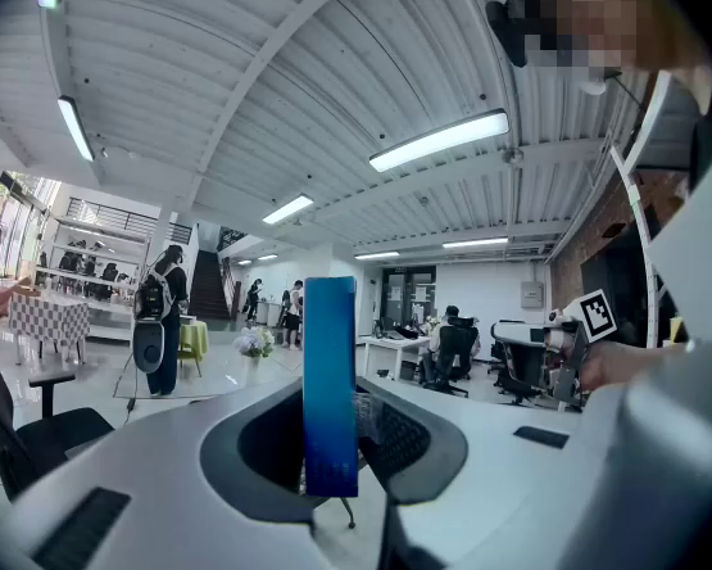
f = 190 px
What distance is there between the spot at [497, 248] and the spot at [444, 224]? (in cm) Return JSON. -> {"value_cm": 158.9}
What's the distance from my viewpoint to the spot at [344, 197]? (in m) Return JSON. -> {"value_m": 2.939}
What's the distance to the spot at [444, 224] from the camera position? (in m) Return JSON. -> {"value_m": 3.594}
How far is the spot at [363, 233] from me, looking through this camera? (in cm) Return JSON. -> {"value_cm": 440.4}
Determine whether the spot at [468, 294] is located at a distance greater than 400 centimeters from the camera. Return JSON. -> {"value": true}
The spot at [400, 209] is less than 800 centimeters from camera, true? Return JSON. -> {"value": true}
